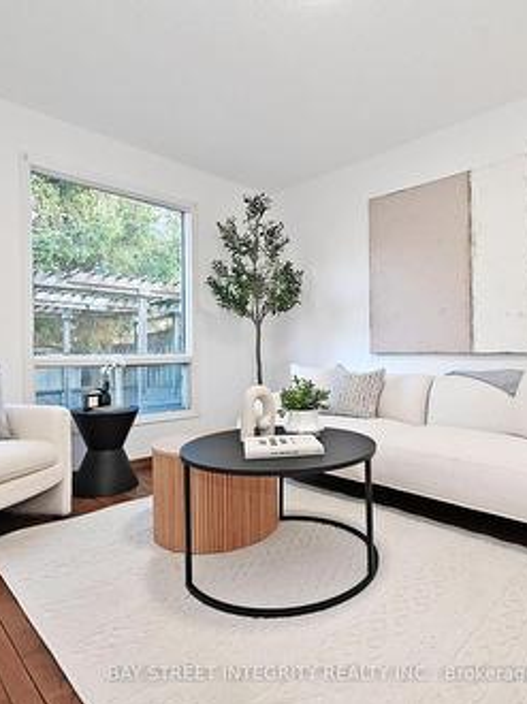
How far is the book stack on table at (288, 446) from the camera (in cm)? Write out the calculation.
Edge pixels: (242, 447), (322, 443)
Physical size ≈ 31.7 cm
Apparent size = √((322 - 242)² + (447 - 443)²) = 80 px
Focal length ≈ 450 px
Distance from the camera = focal length × physical size / apparent size = 450 × 31.7 / 80 = 178.3 cm
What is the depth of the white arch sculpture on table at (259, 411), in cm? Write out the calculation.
Edge pixels: (261, 384), (253, 436)
Physical size ≈ 24.4 cm
Apparent size = √((261 - 253)² + (436 - 384)²) = 53 px
Distance from the camera = focal length × physical size / apparent size = 450 × 24.4 / 53 = 207.2 cm
